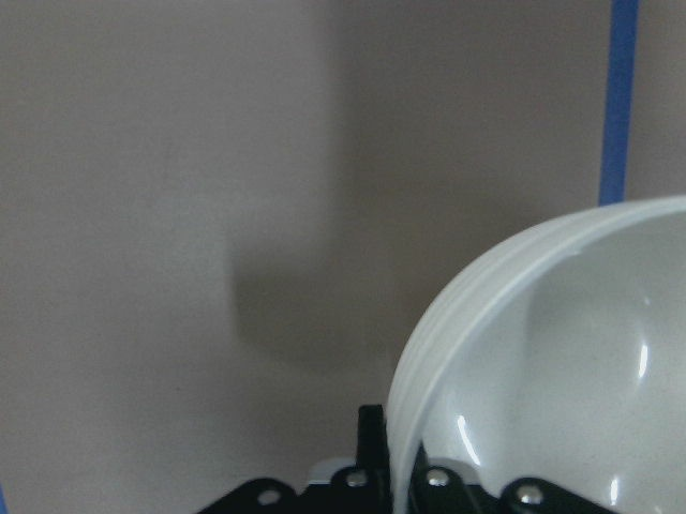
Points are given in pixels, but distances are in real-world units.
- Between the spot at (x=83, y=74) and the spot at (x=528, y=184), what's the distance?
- about 0.154 metres
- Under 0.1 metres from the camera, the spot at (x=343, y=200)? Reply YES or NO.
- NO
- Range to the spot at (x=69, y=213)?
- about 0.165 metres
